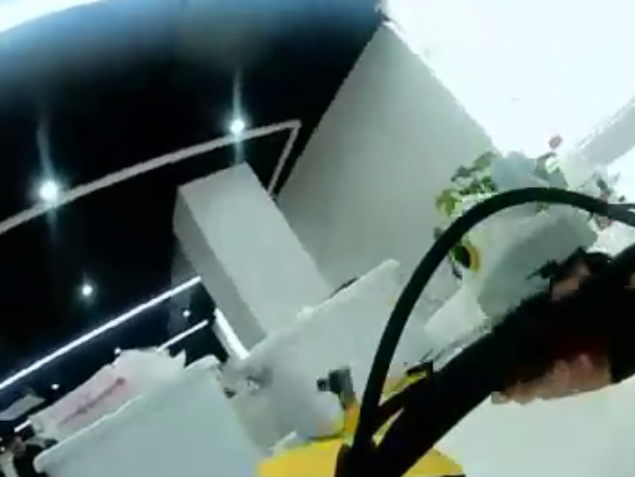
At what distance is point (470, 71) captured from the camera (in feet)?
8.051

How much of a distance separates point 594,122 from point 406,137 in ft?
5.269

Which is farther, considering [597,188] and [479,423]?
[597,188]

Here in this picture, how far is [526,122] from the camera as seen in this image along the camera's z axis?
2267mm

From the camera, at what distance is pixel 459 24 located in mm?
2352

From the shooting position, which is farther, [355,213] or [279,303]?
[355,213]

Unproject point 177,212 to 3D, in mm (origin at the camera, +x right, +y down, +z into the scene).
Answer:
(-1361, -260, 3541)

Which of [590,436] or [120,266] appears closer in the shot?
[590,436]

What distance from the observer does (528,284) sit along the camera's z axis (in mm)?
175

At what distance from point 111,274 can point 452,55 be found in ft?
13.653

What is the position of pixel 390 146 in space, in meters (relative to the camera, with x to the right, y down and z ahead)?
(0.644, -0.832, 3.345)

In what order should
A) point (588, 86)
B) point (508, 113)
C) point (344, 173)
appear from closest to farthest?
point (588, 86) → point (508, 113) → point (344, 173)

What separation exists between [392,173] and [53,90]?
2.887m

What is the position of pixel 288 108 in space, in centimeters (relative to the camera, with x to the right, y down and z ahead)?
(-30.6, -128.5, 364.6)

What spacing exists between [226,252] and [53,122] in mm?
1774

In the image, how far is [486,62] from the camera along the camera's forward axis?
7.619 ft

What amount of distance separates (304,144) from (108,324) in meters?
3.534

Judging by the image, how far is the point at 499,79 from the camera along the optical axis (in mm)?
2302

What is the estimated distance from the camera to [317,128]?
4.064 meters

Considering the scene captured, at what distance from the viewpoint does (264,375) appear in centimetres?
78.2

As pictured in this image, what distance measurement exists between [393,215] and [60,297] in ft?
12.656

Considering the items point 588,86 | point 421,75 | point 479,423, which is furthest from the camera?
point 421,75

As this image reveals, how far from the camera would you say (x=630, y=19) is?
140.4 cm
